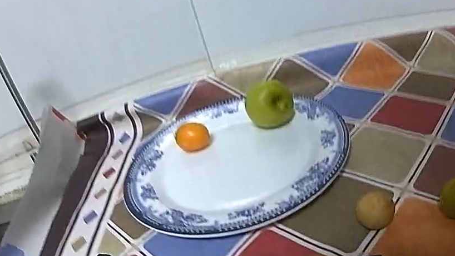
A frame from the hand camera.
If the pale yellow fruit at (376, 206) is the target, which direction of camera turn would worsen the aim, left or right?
left

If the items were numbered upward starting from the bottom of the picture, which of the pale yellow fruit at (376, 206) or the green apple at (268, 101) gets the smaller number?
the pale yellow fruit

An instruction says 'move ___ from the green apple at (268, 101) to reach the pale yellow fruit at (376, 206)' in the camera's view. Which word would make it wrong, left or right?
left

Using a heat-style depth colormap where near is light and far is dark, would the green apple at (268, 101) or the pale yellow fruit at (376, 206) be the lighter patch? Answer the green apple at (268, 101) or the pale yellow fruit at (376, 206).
the pale yellow fruit

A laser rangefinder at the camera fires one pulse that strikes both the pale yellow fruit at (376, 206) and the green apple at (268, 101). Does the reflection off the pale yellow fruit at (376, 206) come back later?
no

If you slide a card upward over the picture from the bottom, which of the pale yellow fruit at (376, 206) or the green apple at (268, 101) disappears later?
the green apple

